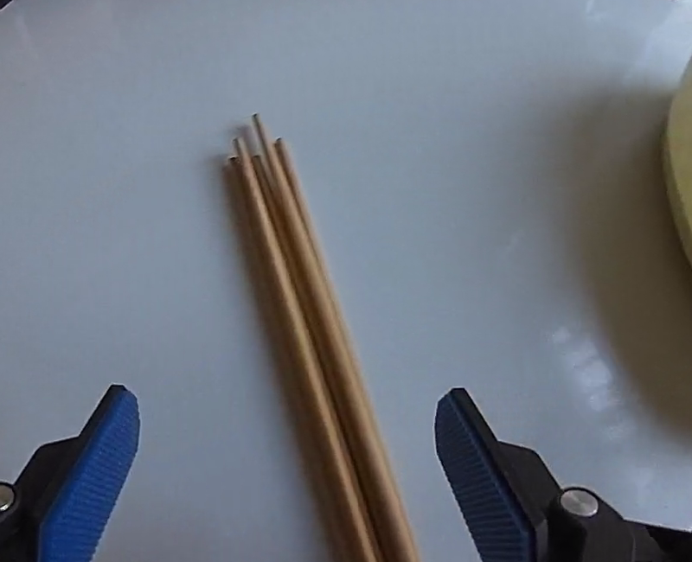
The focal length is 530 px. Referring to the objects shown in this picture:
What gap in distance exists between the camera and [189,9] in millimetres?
314

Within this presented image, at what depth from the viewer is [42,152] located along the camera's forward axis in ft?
0.843

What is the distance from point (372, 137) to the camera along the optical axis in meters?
0.278

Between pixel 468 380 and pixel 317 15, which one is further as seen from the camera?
pixel 317 15

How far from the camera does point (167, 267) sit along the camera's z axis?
0.775 ft

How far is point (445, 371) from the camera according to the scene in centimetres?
22.9

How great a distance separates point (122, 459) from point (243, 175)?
0.176 meters

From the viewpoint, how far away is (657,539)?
0.075 m

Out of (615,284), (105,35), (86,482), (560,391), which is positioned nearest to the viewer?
(86,482)

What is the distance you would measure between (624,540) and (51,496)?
0.092 m

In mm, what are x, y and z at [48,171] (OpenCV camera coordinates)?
(-161, -59, 252)

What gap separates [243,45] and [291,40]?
0.031m

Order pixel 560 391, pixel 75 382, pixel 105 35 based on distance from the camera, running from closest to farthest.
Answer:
pixel 75 382 → pixel 560 391 → pixel 105 35

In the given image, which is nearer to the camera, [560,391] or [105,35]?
[560,391]

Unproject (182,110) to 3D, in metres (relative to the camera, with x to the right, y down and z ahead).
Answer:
(-0.091, -0.096, 0.275)

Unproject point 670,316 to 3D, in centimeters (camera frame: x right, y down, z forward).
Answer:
(17.9, 2.1, 25.2)

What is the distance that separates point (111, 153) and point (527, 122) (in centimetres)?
24.0

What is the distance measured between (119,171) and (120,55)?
0.313ft

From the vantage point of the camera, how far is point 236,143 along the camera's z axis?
0.849 feet

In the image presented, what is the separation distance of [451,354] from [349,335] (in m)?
0.047

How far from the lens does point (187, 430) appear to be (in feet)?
0.681

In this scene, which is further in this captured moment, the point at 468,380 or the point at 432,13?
the point at 432,13

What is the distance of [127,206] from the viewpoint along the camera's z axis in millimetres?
247
